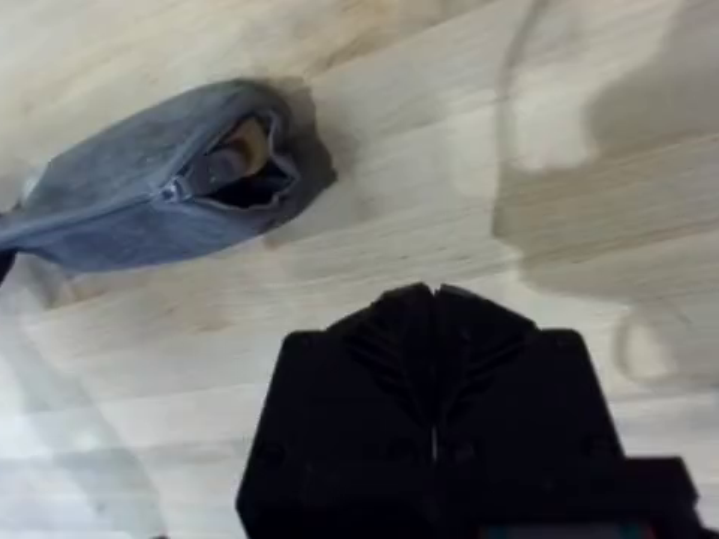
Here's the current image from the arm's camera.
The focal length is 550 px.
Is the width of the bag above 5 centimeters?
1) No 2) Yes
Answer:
2) Yes
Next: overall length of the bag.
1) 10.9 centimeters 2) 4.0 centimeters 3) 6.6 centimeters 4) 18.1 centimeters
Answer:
4) 18.1 centimeters
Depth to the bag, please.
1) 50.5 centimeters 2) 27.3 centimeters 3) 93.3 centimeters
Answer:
2) 27.3 centimeters
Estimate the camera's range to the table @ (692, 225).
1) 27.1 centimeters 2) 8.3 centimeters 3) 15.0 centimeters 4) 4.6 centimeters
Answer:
1) 27.1 centimeters
